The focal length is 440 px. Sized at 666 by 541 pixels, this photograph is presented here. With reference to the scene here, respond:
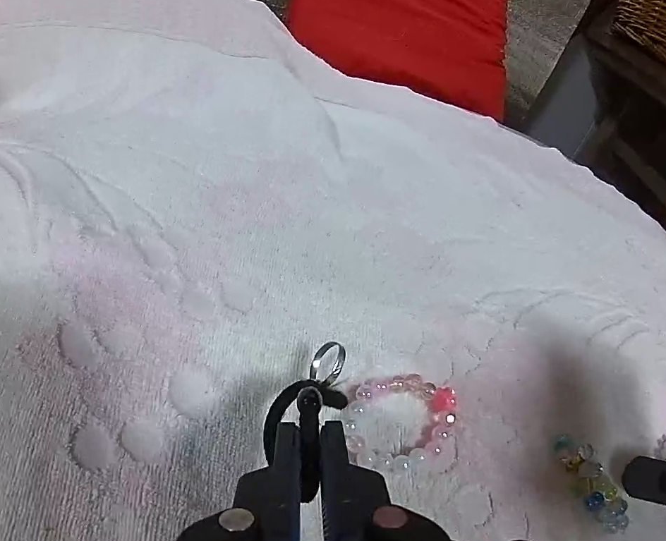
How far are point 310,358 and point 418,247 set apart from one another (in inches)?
4.34

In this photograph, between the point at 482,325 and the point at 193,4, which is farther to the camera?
the point at 193,4

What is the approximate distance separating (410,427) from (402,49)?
0.604 m

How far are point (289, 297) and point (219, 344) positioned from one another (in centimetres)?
4.1

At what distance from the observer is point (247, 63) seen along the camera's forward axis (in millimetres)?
355

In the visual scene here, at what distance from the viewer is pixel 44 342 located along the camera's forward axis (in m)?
0.142

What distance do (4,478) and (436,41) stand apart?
73.7 cm

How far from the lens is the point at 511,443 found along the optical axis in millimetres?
174

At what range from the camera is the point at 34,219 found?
18.0 cm

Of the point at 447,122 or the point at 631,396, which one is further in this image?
the point at 447,122

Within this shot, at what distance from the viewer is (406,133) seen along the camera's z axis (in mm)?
386

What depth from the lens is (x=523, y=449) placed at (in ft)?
0.568

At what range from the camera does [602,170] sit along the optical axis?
3.202ft

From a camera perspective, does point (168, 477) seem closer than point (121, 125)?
Yes

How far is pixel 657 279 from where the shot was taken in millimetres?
384

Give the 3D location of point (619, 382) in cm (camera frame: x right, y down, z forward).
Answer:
(18.2, 6.3, 22.4)

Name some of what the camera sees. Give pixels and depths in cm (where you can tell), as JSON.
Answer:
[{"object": "black cord", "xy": [280, 411]}, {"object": "pink bead bracelet", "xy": [402, 425]}, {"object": "towel", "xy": [162, 207], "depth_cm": 21.9}]

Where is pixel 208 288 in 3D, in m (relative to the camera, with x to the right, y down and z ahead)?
(-0.055, 0.007, 0.186)
